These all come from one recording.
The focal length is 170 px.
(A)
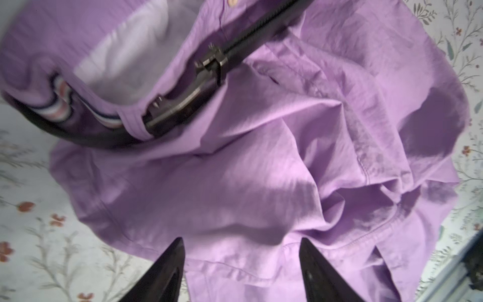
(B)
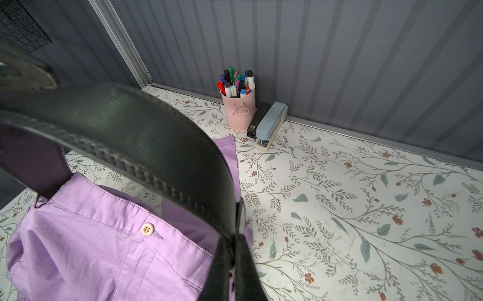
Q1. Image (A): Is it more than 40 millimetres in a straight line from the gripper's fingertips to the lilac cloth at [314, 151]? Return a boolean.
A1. true

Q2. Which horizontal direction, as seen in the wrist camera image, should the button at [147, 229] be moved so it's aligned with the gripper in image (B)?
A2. right

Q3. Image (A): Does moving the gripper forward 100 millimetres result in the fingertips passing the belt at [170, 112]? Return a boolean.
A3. true

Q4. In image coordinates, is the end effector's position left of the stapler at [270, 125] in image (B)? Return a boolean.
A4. true

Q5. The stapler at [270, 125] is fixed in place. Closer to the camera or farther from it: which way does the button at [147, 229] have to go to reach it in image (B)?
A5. farther

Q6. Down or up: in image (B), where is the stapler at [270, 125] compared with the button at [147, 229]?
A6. up

